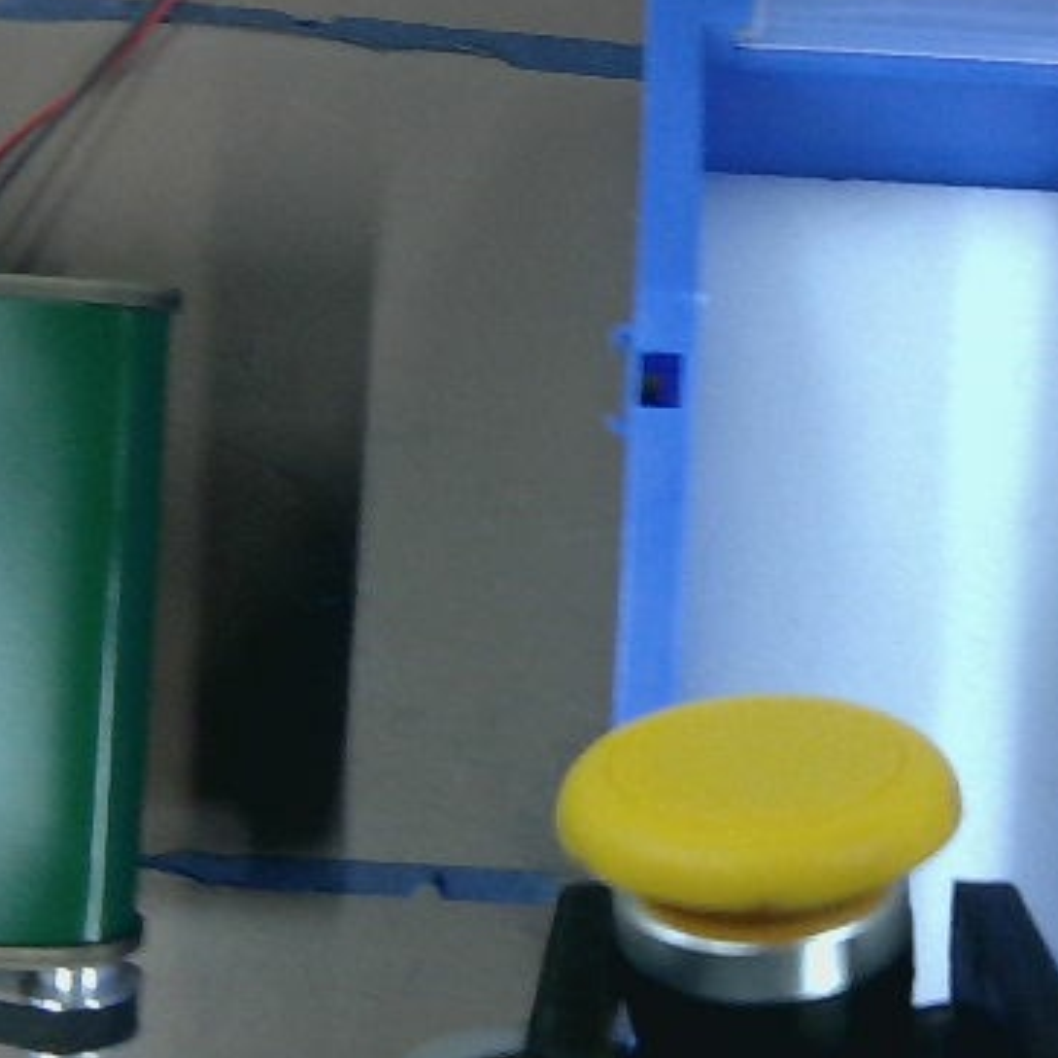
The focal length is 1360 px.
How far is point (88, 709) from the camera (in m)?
0.317
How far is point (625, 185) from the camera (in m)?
0.387
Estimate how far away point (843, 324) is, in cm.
36.1
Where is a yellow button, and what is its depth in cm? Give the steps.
Location: (744, 805)
Edge pixels: (561, 805), (957, 805)
Apparent span = 957 - 561 = 396 px
Physical span ≈ 4.3 cm
Distance from the camera = focal length × physical span / apparent span = 1360 × 4.3 / 396 = 14.8 cm
